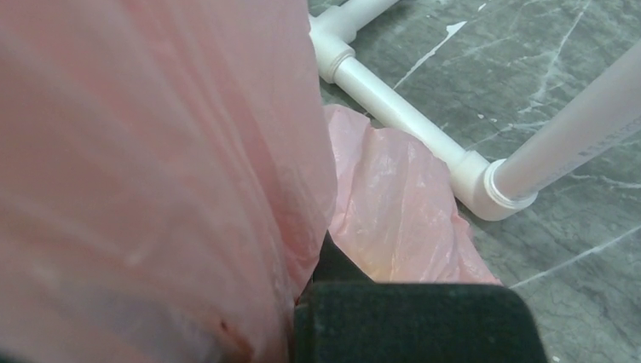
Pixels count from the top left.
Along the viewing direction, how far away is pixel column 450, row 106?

Approximately 12.0 inches.

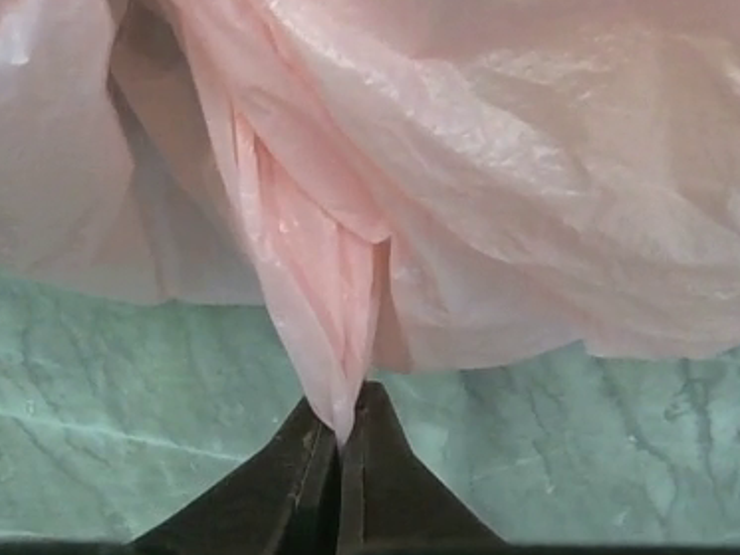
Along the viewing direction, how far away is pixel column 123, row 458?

Approximately 9.2 inches.

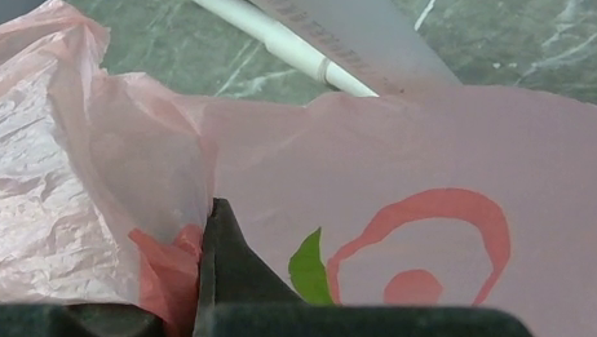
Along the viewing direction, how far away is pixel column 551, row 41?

Approximately 15.6 inches.

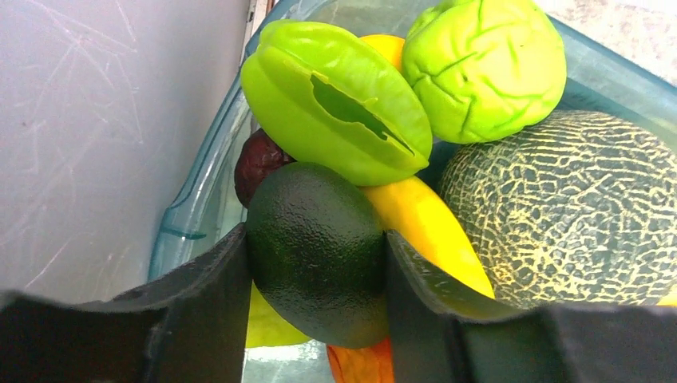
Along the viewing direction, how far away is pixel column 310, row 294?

Approximately 4.7 inches.

